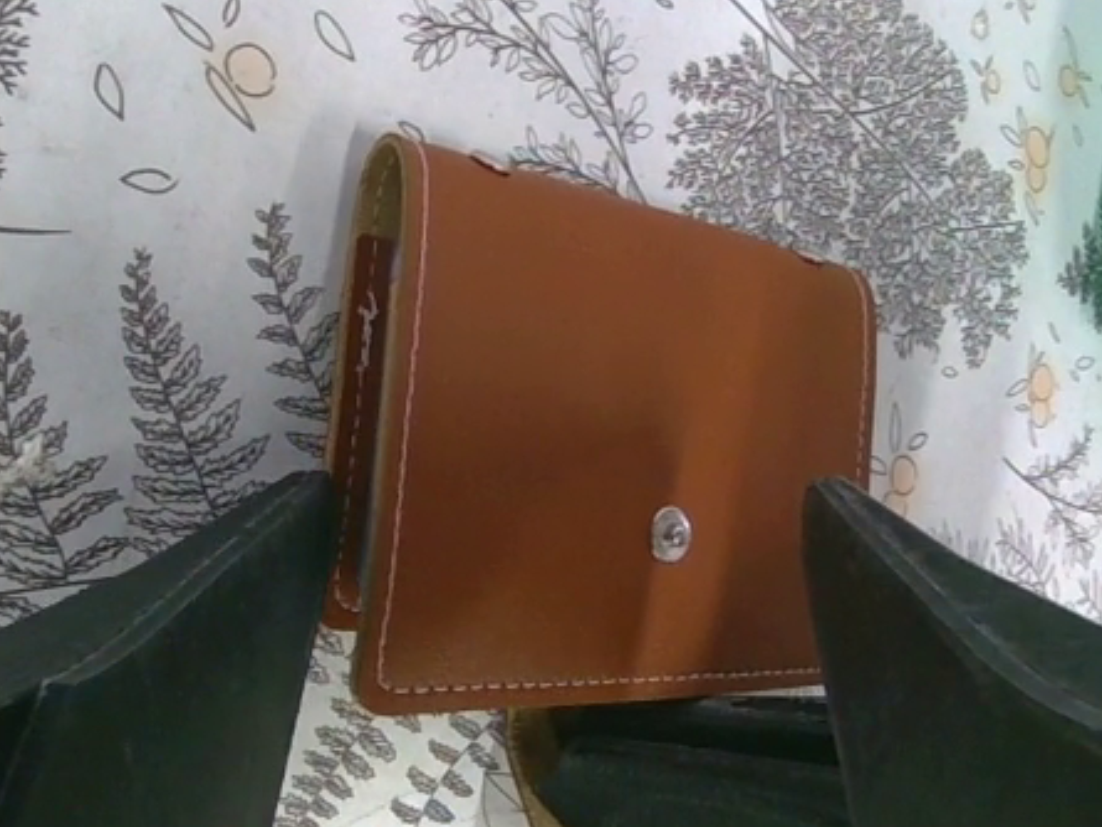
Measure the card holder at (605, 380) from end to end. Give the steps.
Real size ≈ 7.6 cm
Endpoints: (575, 703), (622, 198)
Size in the image = √((622 - 575)² + (703 - 198)²) = 507 px
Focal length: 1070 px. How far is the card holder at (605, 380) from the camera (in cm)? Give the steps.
Depth = focal length × real size / size in the image = 1070 × 7.6 / 507 = 16.0 cm
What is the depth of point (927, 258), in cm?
24.3
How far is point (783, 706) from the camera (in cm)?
17.1
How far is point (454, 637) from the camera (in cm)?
14.5
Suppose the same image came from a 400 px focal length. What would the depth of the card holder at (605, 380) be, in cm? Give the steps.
Depth = focal length × real size / size in the image = 400 × 7.6 / 507 = 6.0 cm
